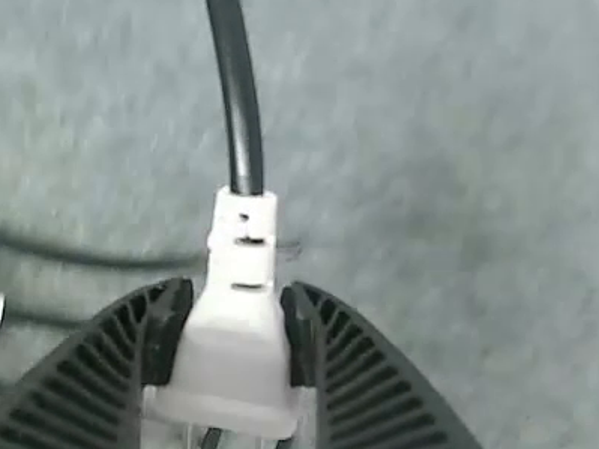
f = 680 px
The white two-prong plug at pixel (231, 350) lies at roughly 4.7 in from the camera.
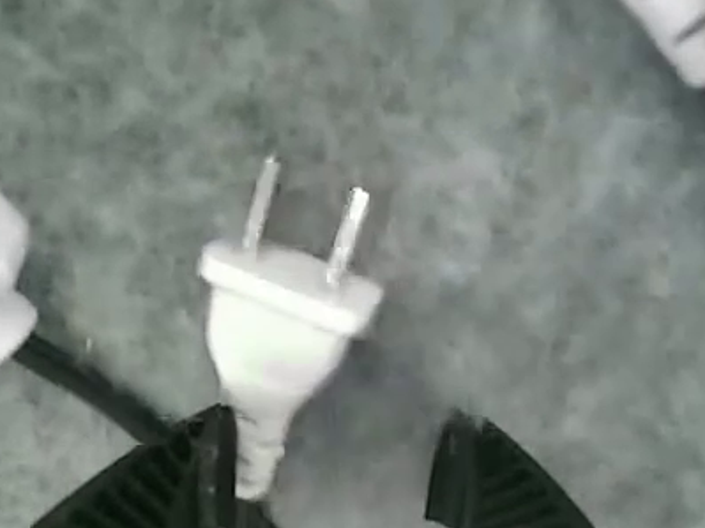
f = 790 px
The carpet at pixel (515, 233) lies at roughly 4.5 in from the camera.
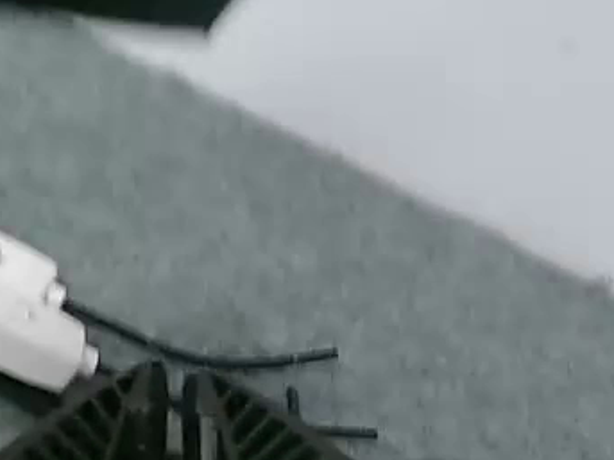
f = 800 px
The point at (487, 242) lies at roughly 20.3 in from the camera.
